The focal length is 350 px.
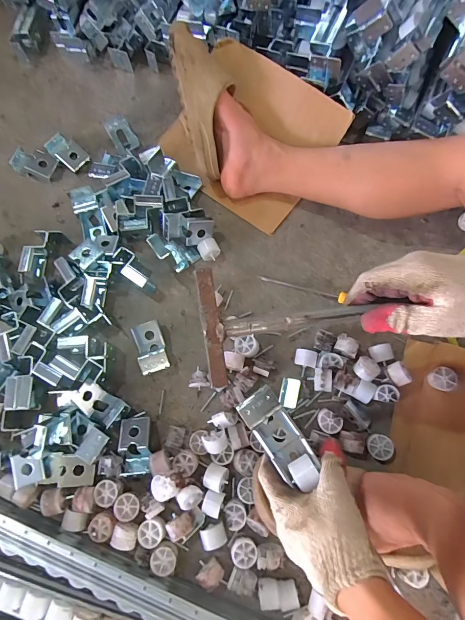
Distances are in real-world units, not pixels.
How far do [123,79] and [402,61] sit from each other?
0.573 metres

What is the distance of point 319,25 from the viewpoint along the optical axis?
1.960 feet

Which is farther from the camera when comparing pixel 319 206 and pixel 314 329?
pixel 319 206

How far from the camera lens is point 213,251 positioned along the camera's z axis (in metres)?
0.606

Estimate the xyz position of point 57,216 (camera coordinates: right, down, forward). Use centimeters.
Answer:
(-33.8, -18.0, 67.4)

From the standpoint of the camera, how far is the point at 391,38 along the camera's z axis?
22.06 inches

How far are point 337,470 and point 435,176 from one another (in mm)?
424

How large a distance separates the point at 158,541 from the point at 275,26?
0.894m

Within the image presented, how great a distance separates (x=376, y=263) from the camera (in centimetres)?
60.4

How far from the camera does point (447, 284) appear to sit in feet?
0.952

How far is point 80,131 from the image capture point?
0.745m

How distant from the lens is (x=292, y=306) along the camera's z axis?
0.588m

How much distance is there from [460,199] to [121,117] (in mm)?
633

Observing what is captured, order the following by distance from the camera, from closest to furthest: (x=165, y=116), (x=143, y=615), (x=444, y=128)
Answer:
(x=143, y=615) < (x=444, y=128) < (x=165, y=116)

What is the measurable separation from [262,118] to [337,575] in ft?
2.212

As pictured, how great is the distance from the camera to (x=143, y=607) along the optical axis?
0.449m

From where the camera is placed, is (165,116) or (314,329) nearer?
(314,329)

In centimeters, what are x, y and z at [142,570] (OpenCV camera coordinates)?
(-12.3, 35.5, 47.5)

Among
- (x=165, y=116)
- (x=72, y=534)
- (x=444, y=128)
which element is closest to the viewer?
(x=72, y=534)

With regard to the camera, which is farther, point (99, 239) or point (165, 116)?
point (165, 116)

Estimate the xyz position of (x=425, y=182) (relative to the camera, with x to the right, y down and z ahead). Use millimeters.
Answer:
(282, -187, 508)

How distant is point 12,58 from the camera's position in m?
0.814

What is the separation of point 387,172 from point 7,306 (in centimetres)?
66.1
